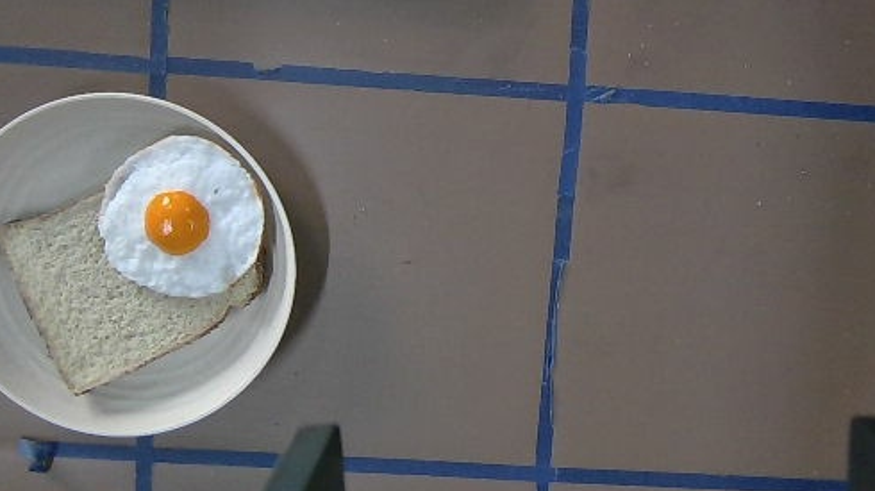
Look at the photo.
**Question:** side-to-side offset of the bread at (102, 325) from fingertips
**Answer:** left by 10.0 in

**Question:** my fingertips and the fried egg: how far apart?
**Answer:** 13.9 in

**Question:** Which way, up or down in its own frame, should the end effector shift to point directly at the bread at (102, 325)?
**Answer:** down

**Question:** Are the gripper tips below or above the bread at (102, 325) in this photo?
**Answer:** below

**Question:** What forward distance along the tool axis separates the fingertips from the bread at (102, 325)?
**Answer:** 11.7 in

